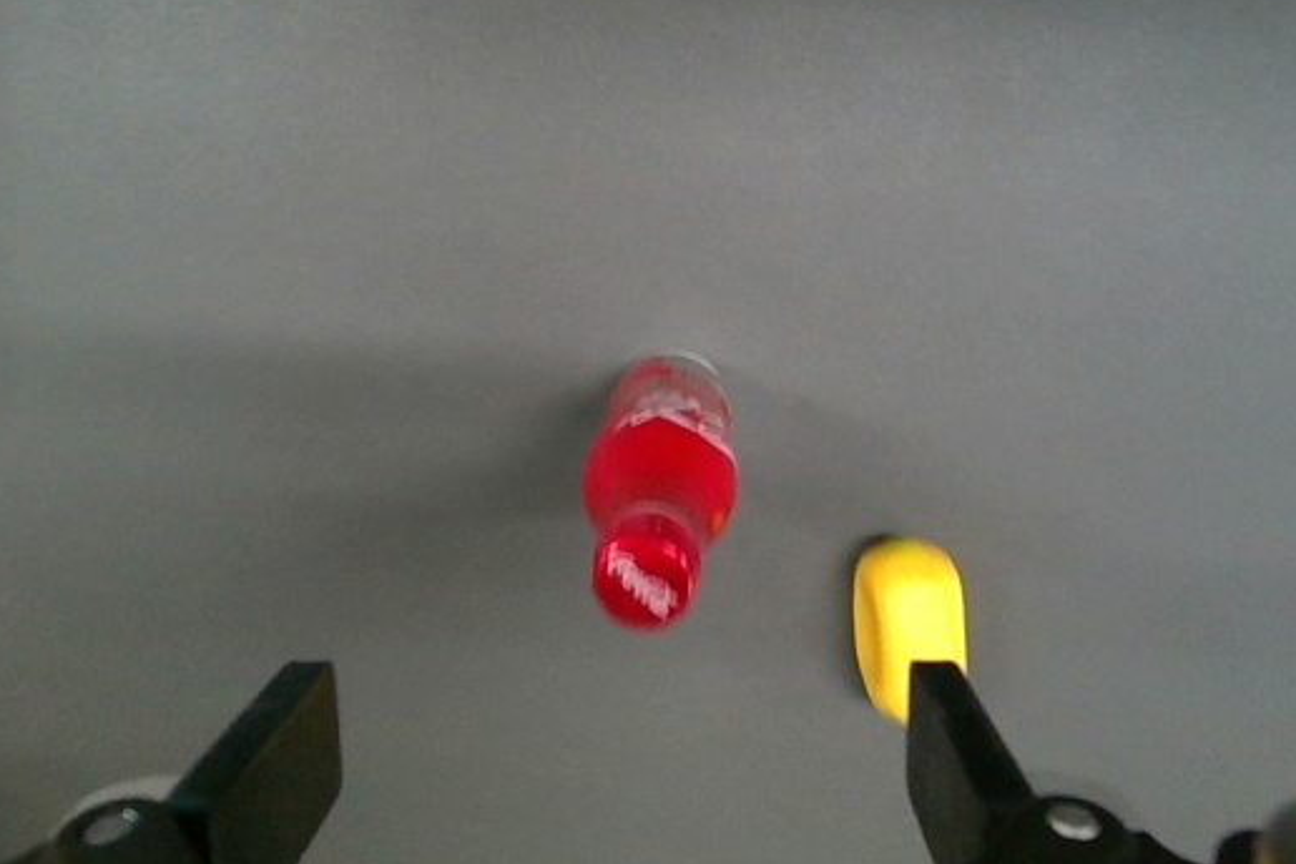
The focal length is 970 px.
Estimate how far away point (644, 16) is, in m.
0.400
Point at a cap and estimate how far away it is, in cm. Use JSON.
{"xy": [646, 561], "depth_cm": 24.8}
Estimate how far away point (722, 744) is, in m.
0.457
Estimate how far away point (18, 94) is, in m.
0.411
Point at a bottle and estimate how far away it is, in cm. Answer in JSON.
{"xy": [664, 473], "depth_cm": 28.5}
